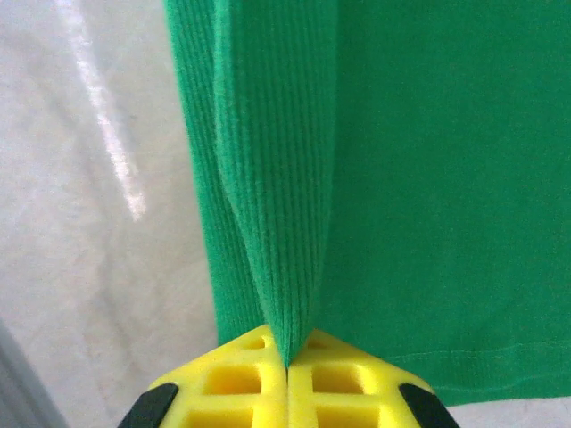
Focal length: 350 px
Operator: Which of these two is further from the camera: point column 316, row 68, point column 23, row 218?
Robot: point column 23, row 218
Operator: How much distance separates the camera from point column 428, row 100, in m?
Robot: 0.096
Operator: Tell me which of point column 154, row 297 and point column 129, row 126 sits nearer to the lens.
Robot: point column 129, row 126
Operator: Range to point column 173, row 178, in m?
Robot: 0.104
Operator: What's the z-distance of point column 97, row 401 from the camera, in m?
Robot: 0.132
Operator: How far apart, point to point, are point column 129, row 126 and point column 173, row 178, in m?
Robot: 0.019
